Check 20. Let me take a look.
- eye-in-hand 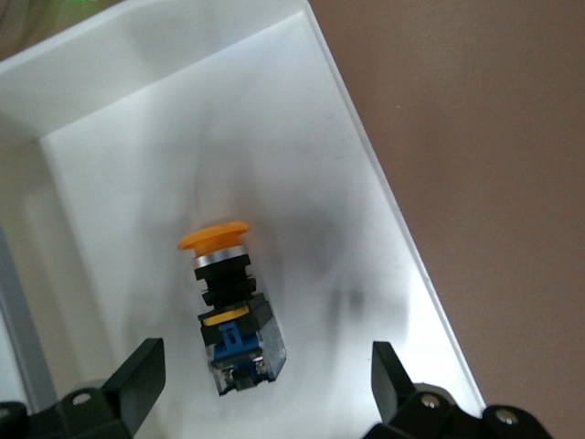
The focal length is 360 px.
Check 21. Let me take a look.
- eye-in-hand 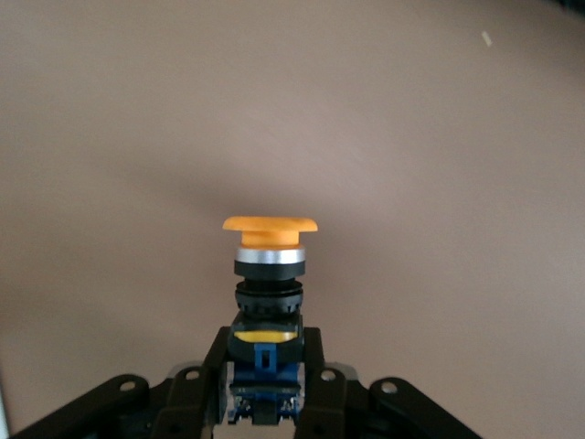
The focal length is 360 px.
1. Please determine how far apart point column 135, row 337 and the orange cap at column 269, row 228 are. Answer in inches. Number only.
14.1
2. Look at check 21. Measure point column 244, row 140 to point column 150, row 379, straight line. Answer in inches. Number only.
12.0
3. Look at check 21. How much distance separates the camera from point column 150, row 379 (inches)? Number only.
16.7
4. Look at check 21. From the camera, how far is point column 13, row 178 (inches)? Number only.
15.4
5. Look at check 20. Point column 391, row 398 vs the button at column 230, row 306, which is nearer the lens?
point column 391, row 398
